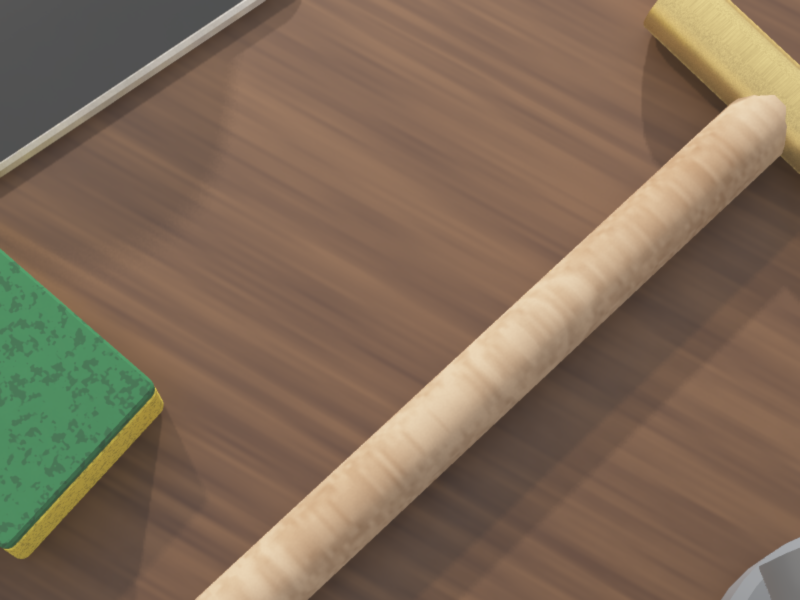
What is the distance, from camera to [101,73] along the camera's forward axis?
2.131 ft

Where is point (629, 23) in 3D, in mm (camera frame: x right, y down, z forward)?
(83, -100, 665)

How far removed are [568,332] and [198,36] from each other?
17.0cm

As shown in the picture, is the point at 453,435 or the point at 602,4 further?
the point at 602,4

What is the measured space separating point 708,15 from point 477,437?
6.60 inches

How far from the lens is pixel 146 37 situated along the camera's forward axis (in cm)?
65.3

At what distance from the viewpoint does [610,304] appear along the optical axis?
617mm

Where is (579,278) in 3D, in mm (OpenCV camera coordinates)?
(60, -7, 613)

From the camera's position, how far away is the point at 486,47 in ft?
2.173

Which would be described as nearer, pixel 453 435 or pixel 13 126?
pixel 453 435

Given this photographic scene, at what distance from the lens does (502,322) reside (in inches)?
24.16

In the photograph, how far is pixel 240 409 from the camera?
0.626 m

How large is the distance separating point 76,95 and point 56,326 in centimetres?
9.3

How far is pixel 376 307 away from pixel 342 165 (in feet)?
0.175

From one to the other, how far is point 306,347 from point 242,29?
0.395ft

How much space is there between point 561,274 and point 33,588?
0.204 meters

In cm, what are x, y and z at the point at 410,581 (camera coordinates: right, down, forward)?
(0.3, 9.3, 61.2)

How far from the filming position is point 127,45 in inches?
25.68

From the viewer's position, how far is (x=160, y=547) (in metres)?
0.614

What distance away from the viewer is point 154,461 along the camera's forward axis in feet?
2.039
